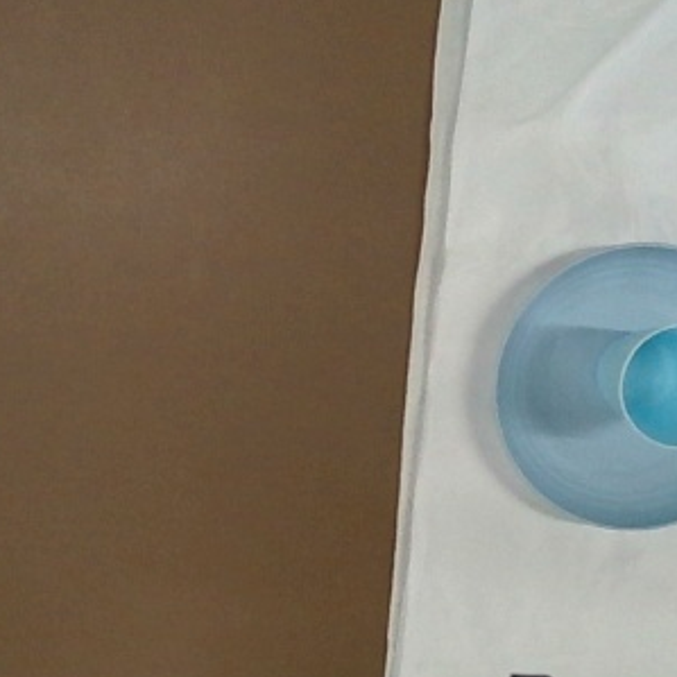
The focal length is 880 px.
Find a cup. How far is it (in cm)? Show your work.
Position in the image: (675, 379)
Endpoints: (672, 327), (672, 447)
Span in pixels = 447 - 327 = 120 px
Actual span ≈ 7.8 cm
Distance from the camera = focal length · actual span / span in pixels = 880 · 7.8 / 120 = 57.2 cm
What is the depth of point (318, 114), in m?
0.60
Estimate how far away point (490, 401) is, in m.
0.62
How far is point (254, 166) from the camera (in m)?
0.61
